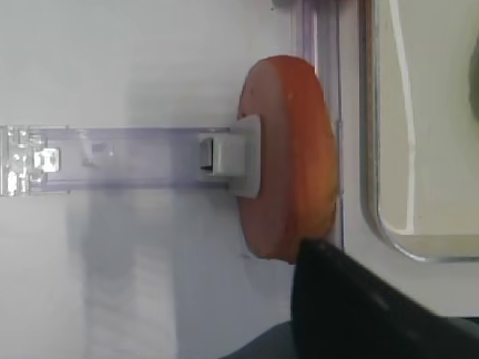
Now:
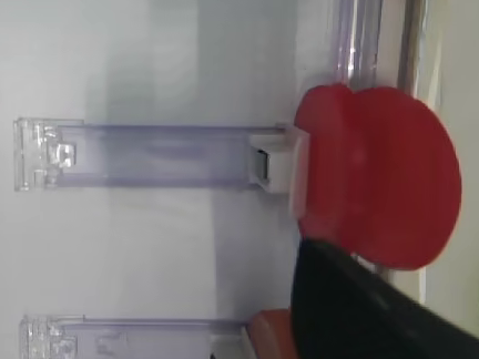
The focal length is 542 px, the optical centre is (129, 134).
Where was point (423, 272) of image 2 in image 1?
[404, 65]
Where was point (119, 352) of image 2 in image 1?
[105, 161]
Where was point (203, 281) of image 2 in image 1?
[188, 81]
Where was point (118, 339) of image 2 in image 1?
[103, 146]
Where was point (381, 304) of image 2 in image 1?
on the gripper
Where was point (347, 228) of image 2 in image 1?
out of view
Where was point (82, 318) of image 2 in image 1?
[66, 123]
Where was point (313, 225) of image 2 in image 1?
out of view
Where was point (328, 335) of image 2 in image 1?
on the gripper
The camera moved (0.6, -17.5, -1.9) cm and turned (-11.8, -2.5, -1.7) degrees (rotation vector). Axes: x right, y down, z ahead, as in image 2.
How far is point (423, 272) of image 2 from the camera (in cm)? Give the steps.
Same point in image 1: (404, 65)
Lens distortion: small
With the camera's turn undone = (404, 65) rotated by (11.8, 2.5, 1.7) degrees = (453, -47)
Parallax in y = -47 − 272 = -319 px
Pixels from centre = -47 − 134 = -181 px
Depth = (focal length × move down − pixels from centre × move ahead) / parallax = (542 × (-17.5) − (-181) × (-1.9)) / (-319) = (-9485 − 343.9) / (-319) = -9828.9 / (-319) = 30.8 cm
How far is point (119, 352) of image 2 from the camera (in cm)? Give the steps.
Same point in image 1: (105, 161)
Lens distortion: small
With the camera's turn undone = (105, 161) rotated by (11.8, 2.5, 1.7) degrees = (129, 48)
Parallax in y = 48 − 352 = -304 px
Pixels from centre = 48 − 134 = -86 px
Depth = (focal length × move down − pixels from centre × move ahead) / parallax = (542 × (-17.5) − (-86) × (-1.9)) / (-304) = (-9485 − 163.4) / (-304) = -9648.4 / (-304) = 31.7 cm
